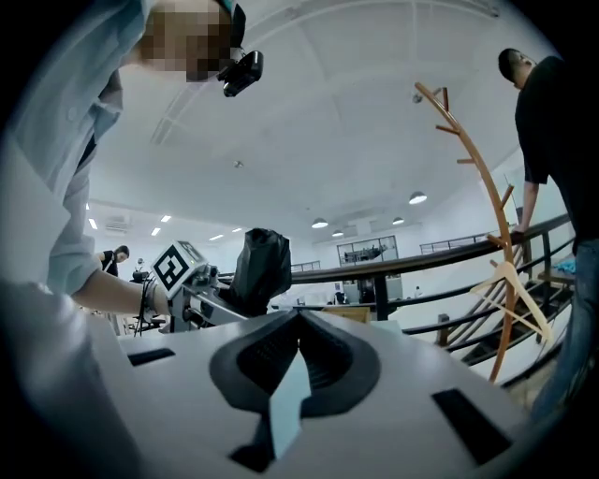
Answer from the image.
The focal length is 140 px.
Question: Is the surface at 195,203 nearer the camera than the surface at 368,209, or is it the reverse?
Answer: the surface at 195,203

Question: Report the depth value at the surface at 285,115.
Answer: about 7.3 ft

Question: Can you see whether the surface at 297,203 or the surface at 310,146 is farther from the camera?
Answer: the surface at 297,203

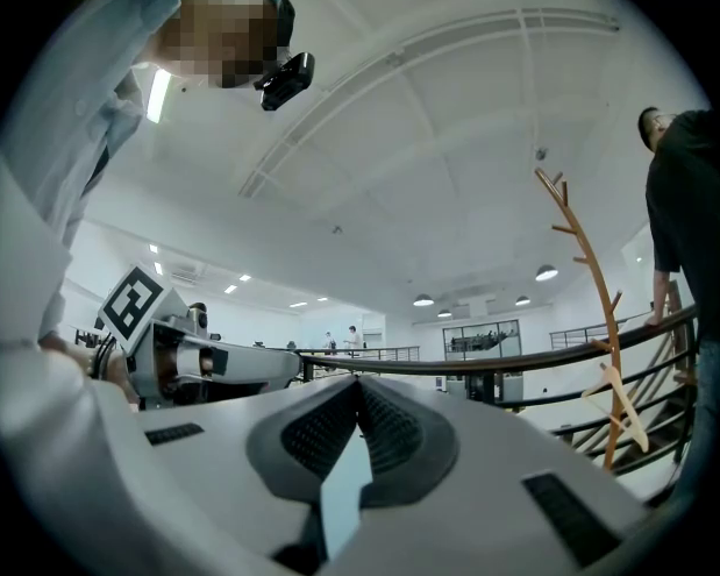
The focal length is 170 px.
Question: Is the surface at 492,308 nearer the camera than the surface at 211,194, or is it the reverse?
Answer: the surface at 211,194

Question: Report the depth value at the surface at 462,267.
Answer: about 17.2 ft

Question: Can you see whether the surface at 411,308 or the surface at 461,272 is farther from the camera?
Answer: the surface at 411,308

